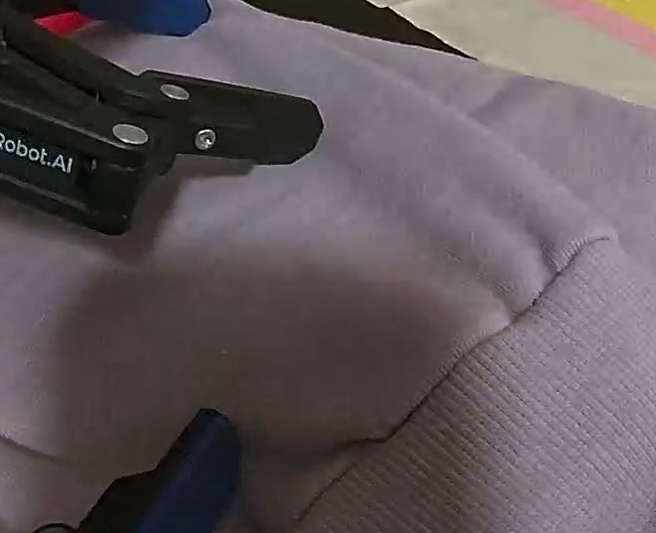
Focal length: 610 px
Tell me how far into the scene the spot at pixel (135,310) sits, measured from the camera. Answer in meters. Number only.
0.137
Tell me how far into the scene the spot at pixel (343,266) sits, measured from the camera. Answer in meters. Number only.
0.127
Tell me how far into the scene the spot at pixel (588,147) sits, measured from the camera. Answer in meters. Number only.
0.148
